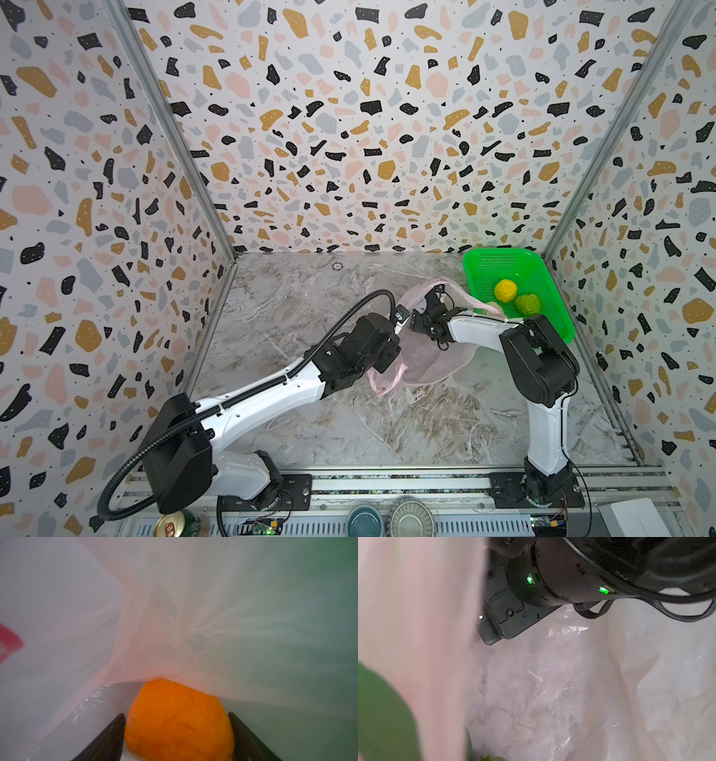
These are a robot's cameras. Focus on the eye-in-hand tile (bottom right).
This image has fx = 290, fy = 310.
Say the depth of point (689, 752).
Approximately 26.9 cm.

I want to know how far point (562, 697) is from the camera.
Estimated at 28.6 cm.

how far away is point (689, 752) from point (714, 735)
Best guess: 2.4 cm.

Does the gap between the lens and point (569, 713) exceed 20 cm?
yes

